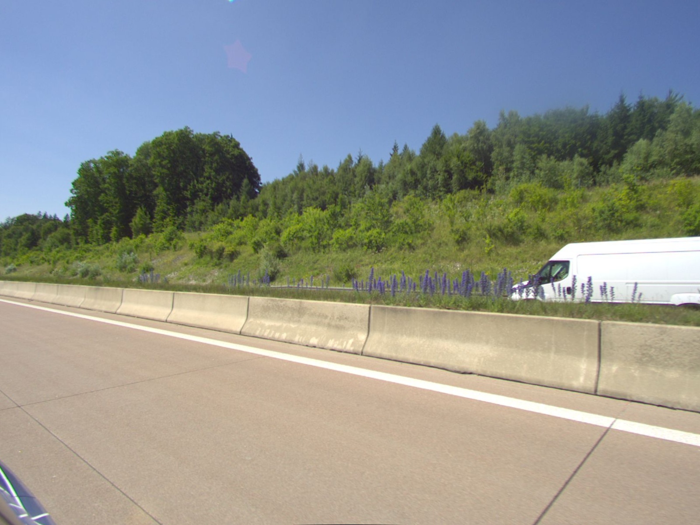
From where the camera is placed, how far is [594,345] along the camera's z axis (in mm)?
5169

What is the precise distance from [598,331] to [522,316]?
2.97 ft

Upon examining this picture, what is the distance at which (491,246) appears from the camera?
35.2m

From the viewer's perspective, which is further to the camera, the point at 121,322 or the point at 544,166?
the point at 544,166

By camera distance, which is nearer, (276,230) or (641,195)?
(641,195)

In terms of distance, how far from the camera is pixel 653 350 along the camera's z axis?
4775mm

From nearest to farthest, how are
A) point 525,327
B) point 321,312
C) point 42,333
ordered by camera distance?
point 525,327, point 321,312, point 42,333

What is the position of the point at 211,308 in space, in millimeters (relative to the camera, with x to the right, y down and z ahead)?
(-3378, 1085, 10677)

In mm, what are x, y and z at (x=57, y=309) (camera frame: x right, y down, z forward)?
(-11205, 1761, 16779)

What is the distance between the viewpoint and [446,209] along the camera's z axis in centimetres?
4970

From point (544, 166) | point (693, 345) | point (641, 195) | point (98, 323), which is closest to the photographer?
point (693, 345)

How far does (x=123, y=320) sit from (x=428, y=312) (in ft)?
32.2

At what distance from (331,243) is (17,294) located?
30.2 m

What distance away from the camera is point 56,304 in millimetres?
18490

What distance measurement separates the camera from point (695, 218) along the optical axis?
27.0 metres

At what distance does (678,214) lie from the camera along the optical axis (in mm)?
27732

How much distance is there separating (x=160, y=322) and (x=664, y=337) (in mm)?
11413

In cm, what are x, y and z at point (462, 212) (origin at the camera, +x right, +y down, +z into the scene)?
(1158, -498, 4488)

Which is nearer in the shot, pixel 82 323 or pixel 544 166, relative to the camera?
pixel 82 323

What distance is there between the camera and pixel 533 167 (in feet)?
192

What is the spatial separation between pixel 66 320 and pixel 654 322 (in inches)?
558

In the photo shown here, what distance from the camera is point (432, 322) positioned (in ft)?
21.8

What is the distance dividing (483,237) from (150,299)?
2961 cm
